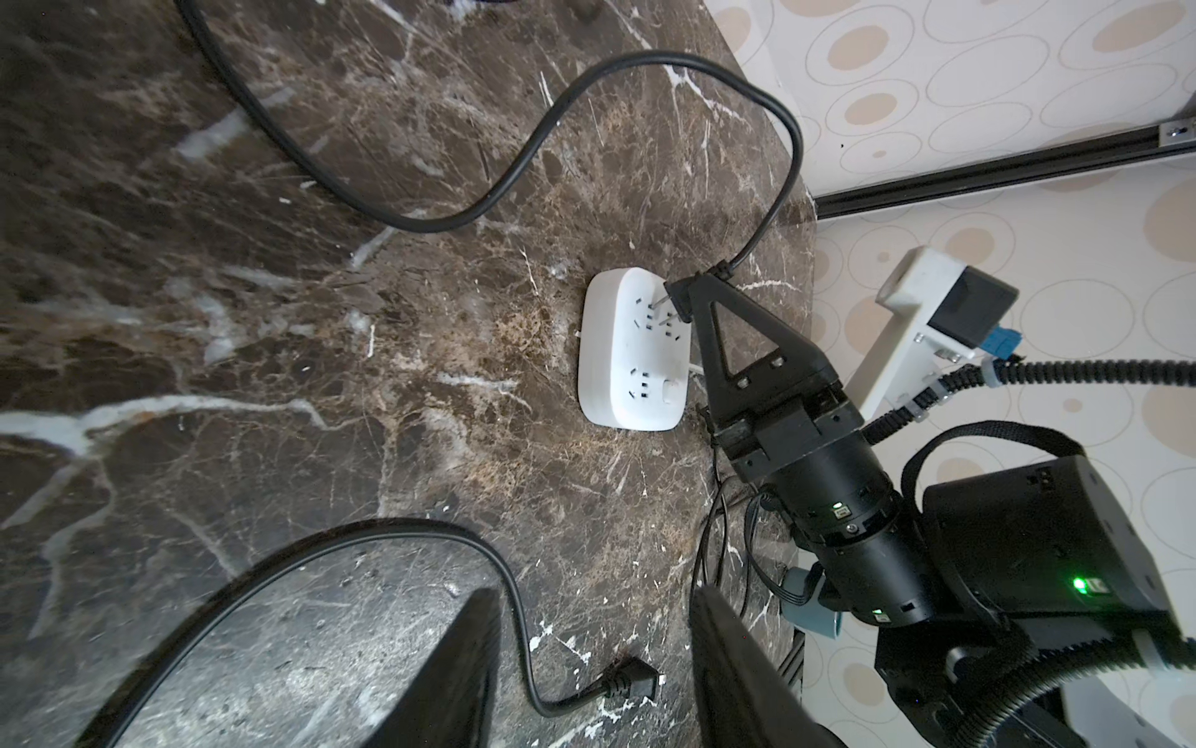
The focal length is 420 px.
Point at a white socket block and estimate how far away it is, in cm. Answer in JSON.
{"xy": [631, 362], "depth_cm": 26.0}
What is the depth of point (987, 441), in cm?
61.8
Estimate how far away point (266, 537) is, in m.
0.145
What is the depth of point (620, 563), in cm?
30.8
